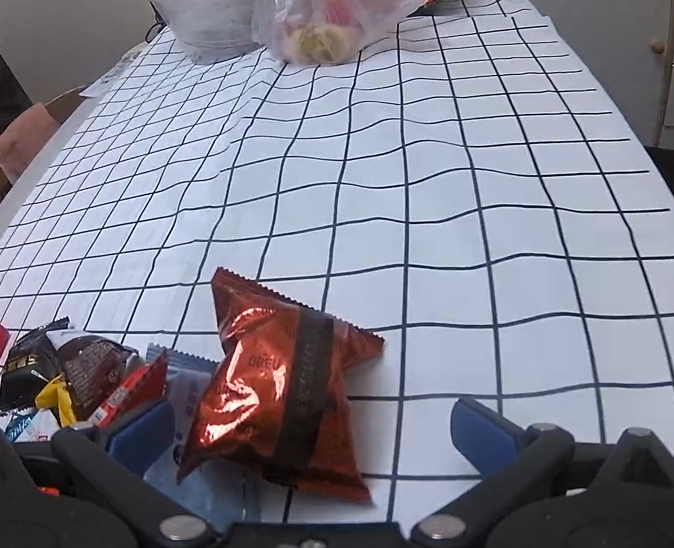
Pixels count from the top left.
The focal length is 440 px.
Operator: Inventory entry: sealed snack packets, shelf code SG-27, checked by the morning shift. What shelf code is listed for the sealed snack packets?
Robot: SG-27
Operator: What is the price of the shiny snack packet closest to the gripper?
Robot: Can't tell from the photo.
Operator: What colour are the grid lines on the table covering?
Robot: Black
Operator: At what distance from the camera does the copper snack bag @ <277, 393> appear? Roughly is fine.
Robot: Around 15 cm.
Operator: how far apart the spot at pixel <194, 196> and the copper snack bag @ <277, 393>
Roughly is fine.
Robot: Around 24 cm.
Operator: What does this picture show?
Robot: A gripper's jaws are near a shiny wrapped packet on a surface covered with a grid pattern, with more small wrapped items to the left and plastic bags at the far end.
